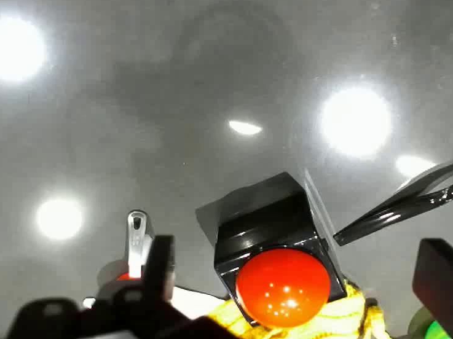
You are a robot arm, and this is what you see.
Edge to edge, how wide is the red button in cm? Round it. Don't use digits.
nine centimetres
